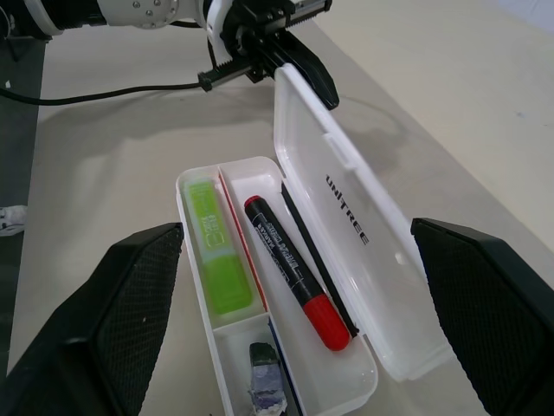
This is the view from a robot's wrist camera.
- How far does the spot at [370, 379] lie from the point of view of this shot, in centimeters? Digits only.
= 20.3
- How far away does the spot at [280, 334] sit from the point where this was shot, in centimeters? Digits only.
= 22.1
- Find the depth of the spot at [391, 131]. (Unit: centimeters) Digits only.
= 37.0
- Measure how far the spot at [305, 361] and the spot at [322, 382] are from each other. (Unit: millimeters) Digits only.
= 15
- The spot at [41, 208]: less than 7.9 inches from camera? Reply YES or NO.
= NO
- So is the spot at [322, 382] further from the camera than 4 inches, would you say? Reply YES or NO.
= YES
